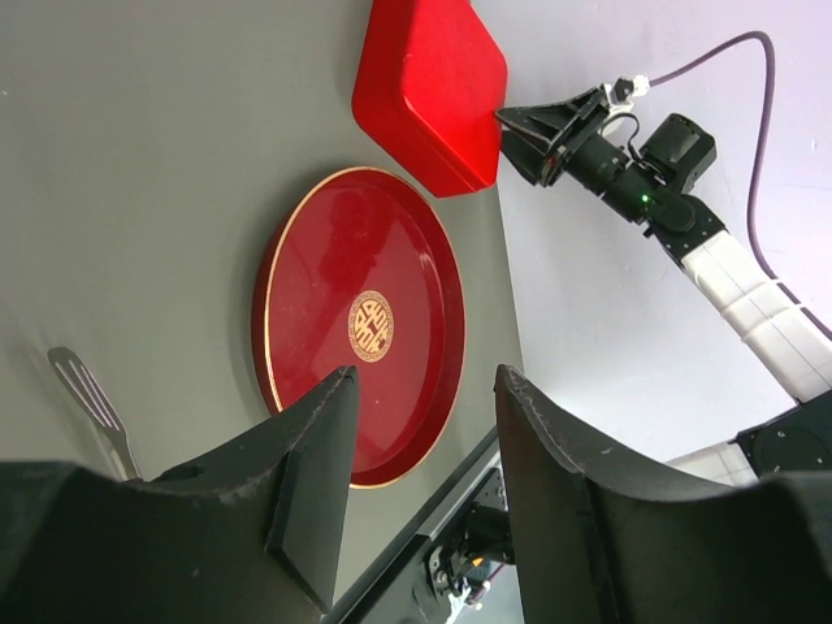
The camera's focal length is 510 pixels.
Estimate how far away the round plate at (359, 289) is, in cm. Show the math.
True size ≈ 29.3 cm
Edge pixels: (358, 168), (358, 486)
Apparent size = 486 - 168 = 318 px
Distance = focal length * true size / apparent size = 510 * 29.3 / 318 = 47.0 cm
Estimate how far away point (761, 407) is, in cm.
71.3
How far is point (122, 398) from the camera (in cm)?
30.8
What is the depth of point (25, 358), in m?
0.267
